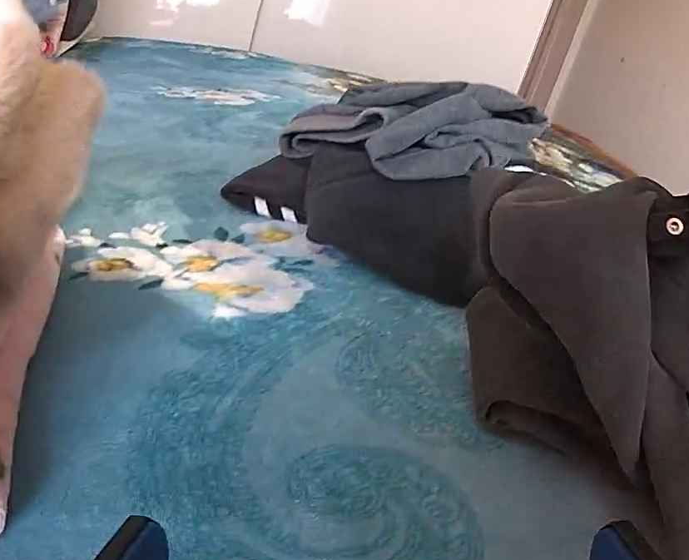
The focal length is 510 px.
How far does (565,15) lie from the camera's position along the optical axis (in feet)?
10.075

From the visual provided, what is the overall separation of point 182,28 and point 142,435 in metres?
1.655

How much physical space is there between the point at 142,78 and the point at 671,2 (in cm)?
298.0

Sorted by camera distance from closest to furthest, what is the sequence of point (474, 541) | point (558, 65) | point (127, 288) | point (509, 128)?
point (474, 541) → point (127, 288) → point (509, 128) → point (558, 65)

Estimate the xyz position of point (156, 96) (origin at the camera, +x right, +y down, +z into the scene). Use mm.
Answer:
(-309, -313, 770)

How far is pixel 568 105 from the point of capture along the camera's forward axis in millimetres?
3186

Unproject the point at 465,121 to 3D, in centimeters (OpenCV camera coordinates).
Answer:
(9.6, -13.2, 39.8)

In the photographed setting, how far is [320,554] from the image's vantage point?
18.0 cm

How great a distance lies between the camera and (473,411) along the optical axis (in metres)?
0.280

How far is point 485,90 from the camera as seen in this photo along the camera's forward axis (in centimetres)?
41.8

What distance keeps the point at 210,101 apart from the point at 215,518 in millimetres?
731

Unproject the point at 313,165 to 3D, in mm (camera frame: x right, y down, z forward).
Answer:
(-28, -103, 449)

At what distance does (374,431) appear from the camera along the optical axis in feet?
0.824

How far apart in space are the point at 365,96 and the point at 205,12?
1364 mm

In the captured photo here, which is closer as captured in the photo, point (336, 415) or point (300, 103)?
point (336, 415)

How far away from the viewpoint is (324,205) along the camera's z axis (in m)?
0.397

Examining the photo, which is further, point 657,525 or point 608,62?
point 608,62

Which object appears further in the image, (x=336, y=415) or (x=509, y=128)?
(x=509, y=128)

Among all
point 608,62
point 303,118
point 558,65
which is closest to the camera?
point 303,118

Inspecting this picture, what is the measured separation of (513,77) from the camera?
6.098 ft

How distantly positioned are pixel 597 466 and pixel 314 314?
0.201 metres

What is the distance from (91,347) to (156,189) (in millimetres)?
237

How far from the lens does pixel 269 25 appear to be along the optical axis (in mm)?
1586
